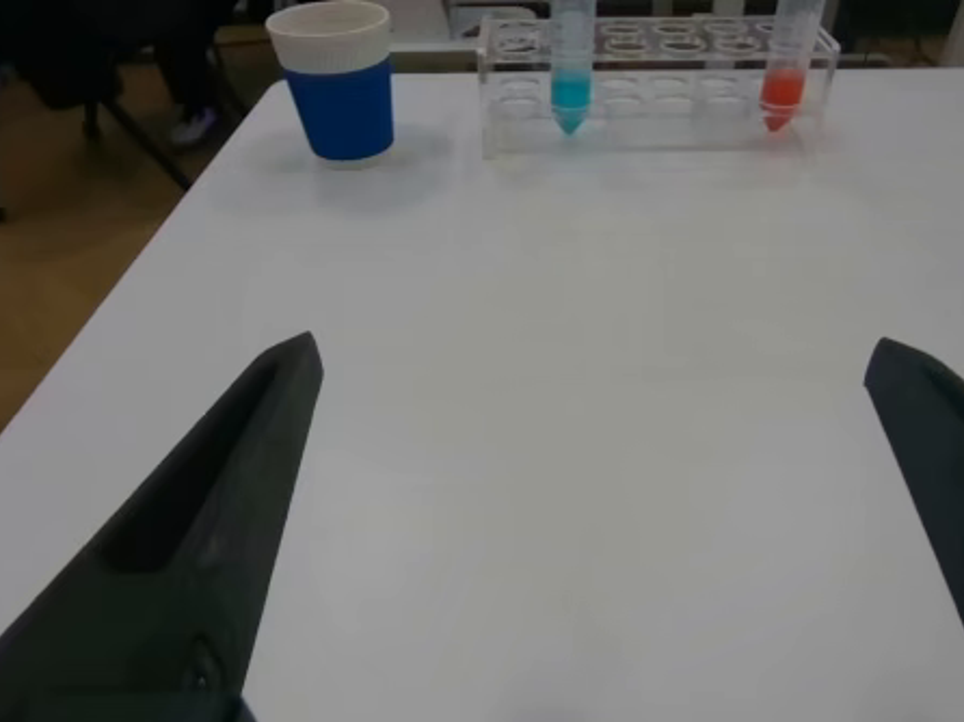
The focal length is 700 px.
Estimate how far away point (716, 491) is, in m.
0.276
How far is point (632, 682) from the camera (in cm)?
22.1
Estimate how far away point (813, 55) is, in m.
0.470
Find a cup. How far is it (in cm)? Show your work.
Location: (327, 65)
Edges: (287, 84), (389, 82)
Size in pixels = sqrt((389 - 287)^2 + (84 - 82)^2) = 102 px
Actual size: about 6.3 cm
Distance = focal length * actual size / size in pixels = 700 * 6.3 / 102 = 43.2 cm
